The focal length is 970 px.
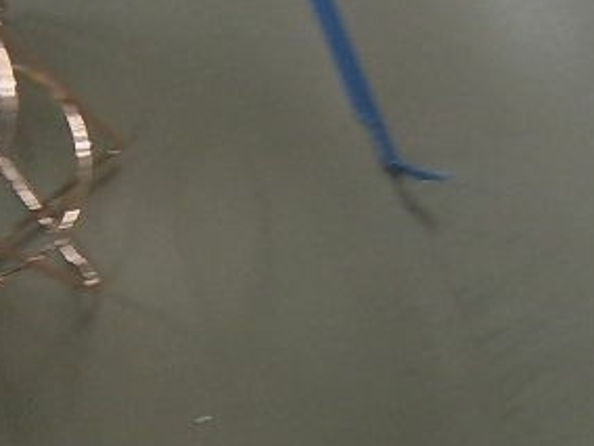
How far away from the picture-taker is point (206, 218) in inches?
16.13

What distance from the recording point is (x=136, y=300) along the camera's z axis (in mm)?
405

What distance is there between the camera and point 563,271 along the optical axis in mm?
379

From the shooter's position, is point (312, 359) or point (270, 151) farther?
point (270, 151)

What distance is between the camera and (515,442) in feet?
1.191

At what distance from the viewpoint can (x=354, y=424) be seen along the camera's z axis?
37.5 cm

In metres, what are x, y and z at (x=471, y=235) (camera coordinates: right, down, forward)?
(0.070, 0.005, 0.389)

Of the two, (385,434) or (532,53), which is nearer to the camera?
(385,434)

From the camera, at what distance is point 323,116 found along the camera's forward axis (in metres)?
0.414

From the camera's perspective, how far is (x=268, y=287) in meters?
0.397

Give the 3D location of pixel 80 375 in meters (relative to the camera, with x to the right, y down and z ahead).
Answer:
(-0.087, 0.062, 0.399)

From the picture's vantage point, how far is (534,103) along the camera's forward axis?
15.75 inches

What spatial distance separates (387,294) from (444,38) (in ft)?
0.369

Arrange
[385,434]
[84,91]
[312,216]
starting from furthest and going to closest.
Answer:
[84,91] > [312,216] > [385,434]

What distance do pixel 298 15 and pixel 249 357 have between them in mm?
149

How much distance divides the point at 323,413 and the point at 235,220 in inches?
3.47

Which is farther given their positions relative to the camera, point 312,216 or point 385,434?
point 312,216

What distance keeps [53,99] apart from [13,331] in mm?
102

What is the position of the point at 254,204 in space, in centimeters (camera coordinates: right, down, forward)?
(-1.7, -0.8, 40.8)

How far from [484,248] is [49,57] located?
206mm

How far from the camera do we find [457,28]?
41.5 cm

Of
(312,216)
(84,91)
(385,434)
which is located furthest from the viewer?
(84,91)

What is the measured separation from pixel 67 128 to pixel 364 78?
0.128 metres
